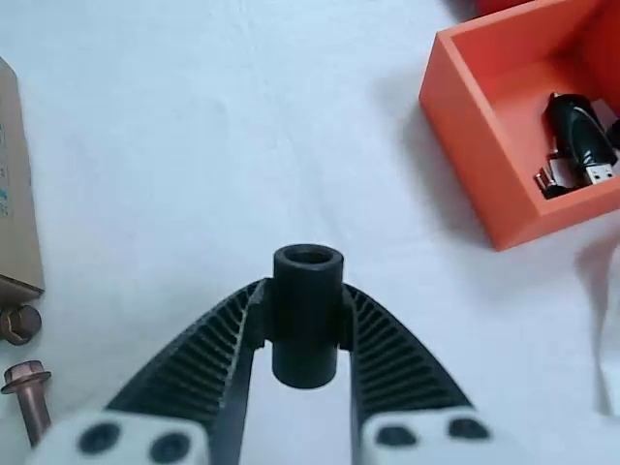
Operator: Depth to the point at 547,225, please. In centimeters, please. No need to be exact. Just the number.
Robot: 20
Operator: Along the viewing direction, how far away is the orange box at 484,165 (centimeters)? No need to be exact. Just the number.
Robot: 21
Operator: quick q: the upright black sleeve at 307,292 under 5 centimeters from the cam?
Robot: no
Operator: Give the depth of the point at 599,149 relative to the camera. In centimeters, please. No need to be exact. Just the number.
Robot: 23
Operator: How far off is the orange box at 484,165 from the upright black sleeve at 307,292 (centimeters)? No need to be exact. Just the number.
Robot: 13
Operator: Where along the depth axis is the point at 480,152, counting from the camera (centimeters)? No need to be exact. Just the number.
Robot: 21
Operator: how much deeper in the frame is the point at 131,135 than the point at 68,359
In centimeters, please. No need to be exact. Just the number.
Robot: 5
